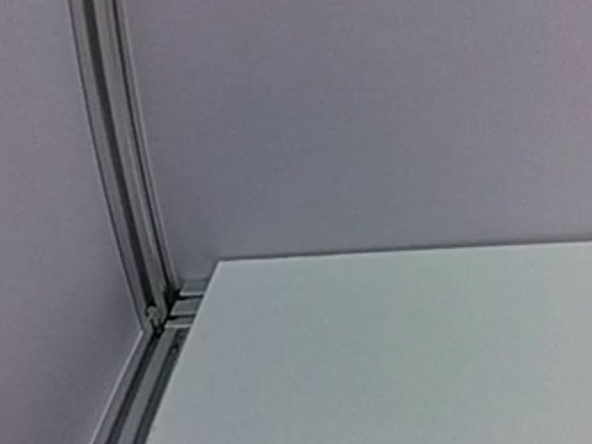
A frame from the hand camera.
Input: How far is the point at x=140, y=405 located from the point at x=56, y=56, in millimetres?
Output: Around 259 millimetres, point to point.
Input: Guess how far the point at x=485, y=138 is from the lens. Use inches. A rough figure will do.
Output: It's 18 inches away.
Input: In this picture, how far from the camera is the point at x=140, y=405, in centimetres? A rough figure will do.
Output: 44 centimetres, roughly.
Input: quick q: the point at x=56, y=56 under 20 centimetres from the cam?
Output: no
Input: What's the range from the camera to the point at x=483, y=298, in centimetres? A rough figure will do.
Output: It's about 42 centimetres away.
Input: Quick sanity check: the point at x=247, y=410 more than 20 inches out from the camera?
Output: no
